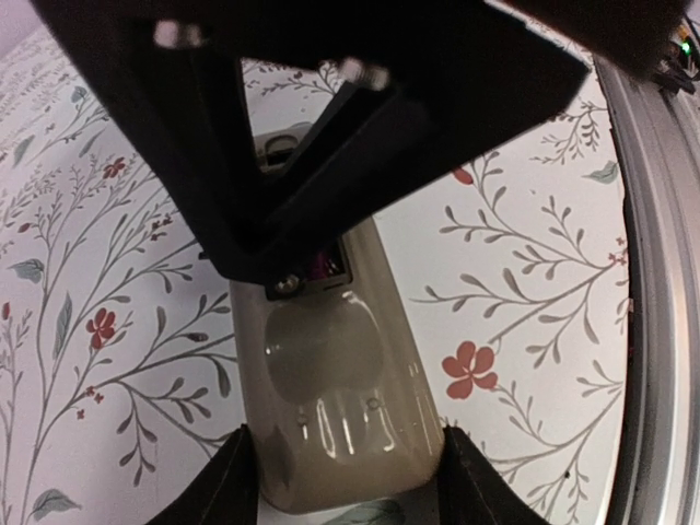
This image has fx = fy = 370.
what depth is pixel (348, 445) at 7.9 centimetres
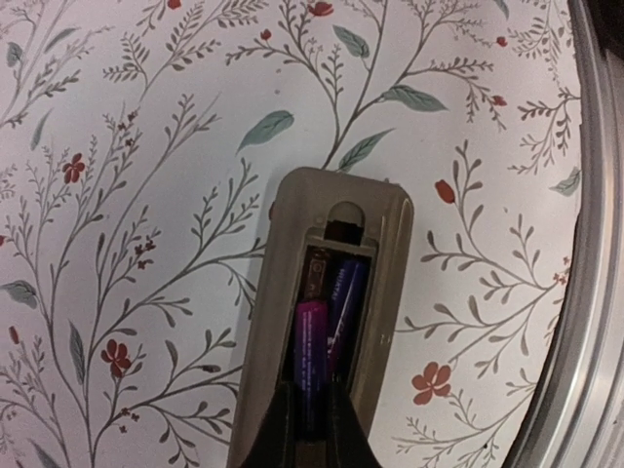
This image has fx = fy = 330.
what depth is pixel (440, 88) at 13.8 centimetres
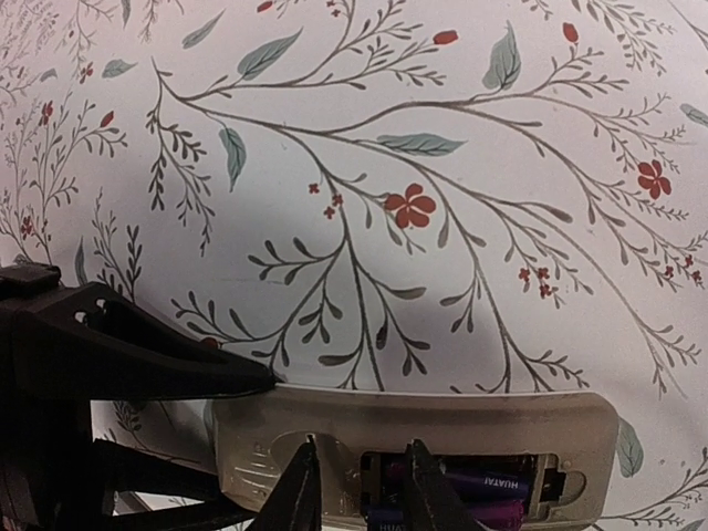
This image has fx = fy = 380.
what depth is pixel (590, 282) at 10.5 centimetres
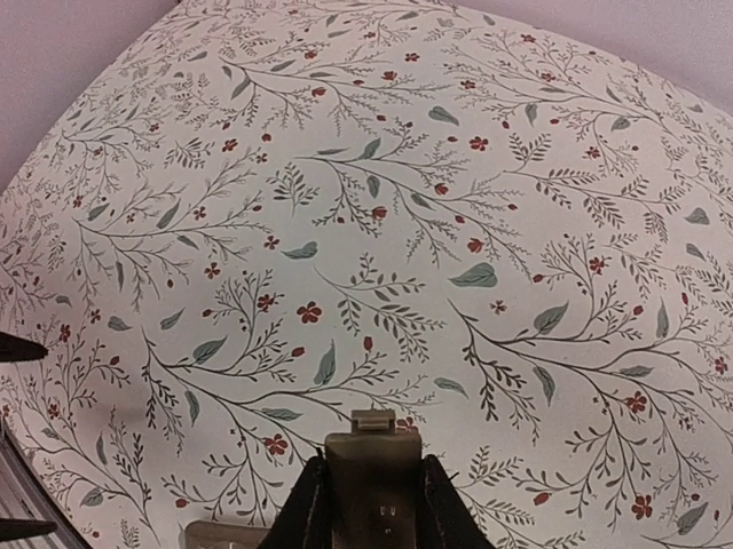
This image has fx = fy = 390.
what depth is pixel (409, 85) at 35.8 centimetres
